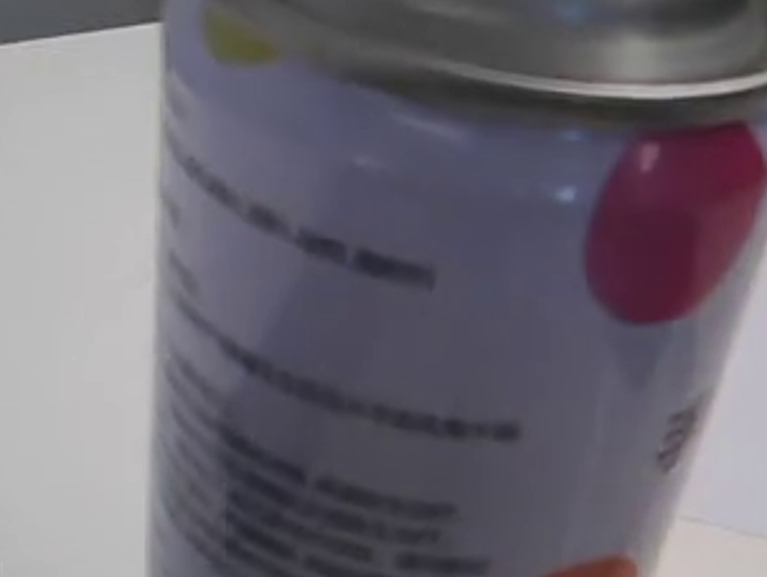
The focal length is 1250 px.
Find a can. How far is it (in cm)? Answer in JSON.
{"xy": [463, 250], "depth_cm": 9.7}
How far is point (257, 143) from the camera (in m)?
0.099
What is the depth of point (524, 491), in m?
0.112
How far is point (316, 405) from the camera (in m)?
0.107
